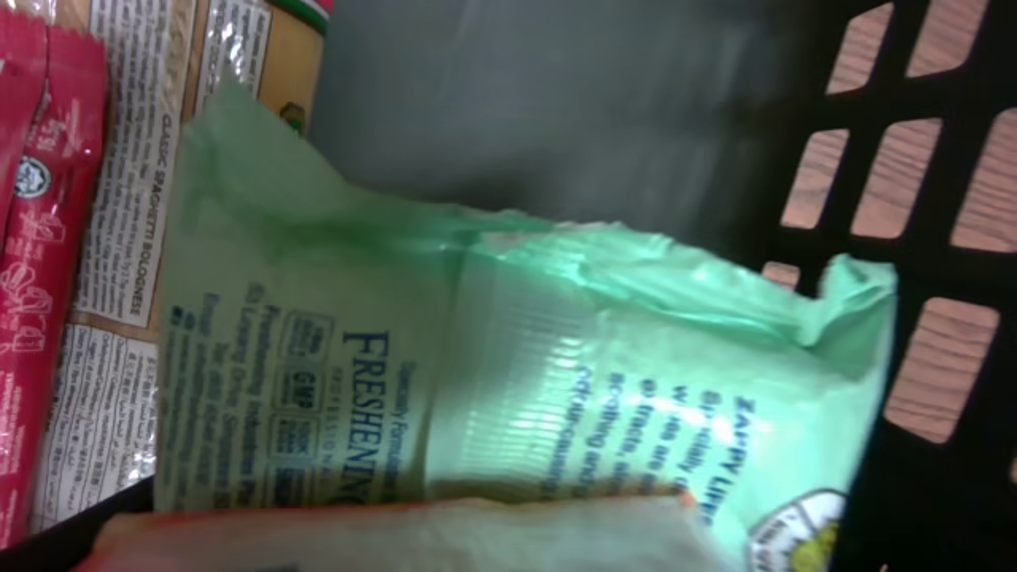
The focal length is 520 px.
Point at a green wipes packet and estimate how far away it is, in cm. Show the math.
Pixel: (421, 350)
Endpoints: (162, 293), (886, 367)
Apparent span = √((886 - 162)² + (367 - 293)²) = 728 px
Real span ≈ 7.6 cm
Depth = focal length × real span / apparent span = 520 × 7.6 / 728 = 5.4 cm
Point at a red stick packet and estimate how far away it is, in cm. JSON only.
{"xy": [61, 159], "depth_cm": 10.3}
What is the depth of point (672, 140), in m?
0.157
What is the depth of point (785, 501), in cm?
5.4
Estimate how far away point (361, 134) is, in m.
0.151
